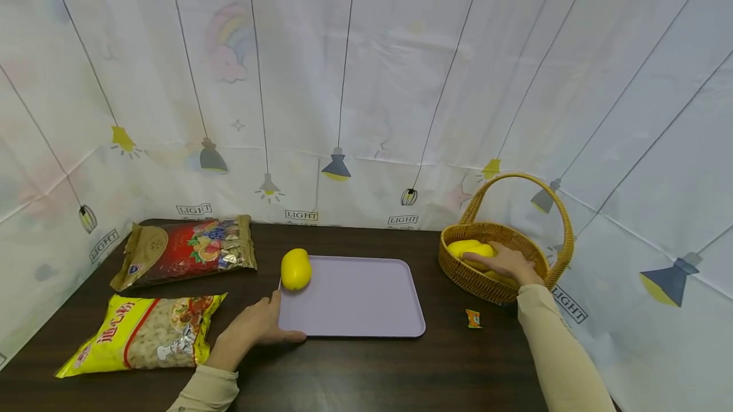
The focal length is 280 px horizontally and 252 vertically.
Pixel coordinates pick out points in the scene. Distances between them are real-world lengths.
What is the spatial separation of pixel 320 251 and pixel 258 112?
0.442 metres

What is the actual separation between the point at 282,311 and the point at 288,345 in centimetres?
7.7

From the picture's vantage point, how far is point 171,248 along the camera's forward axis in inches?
25.52

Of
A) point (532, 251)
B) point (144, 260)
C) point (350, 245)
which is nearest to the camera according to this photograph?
point (144, 260)

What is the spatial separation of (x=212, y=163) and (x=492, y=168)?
693 mm

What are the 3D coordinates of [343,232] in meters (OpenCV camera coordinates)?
(-0.043, 0.090, 0.899)

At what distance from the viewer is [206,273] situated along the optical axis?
623mm

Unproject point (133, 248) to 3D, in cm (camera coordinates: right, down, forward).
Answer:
(-52.9, 10.8, 66.8)

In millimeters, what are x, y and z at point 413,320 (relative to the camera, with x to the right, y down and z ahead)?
(115, 254, 566)

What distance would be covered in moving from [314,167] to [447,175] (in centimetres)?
33.8

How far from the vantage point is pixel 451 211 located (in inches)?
31.53

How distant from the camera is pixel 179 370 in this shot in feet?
1.554

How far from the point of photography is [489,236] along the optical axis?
80.5cm

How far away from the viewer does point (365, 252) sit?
848 mm

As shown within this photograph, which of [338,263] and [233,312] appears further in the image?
[338,263]

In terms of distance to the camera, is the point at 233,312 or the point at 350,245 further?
the point at 350,245

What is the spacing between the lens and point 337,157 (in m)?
0.666

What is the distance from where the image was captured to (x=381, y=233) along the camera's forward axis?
2.941 feet

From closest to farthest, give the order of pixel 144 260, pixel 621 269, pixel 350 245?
1. pixel 621 269
2. pixel 144 260
3. pixel 350 245

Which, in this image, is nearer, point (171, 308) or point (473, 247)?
point (171, 308)

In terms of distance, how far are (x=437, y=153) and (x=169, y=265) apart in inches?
26.25

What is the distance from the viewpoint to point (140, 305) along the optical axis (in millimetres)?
519

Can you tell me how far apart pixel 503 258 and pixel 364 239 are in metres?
0.412
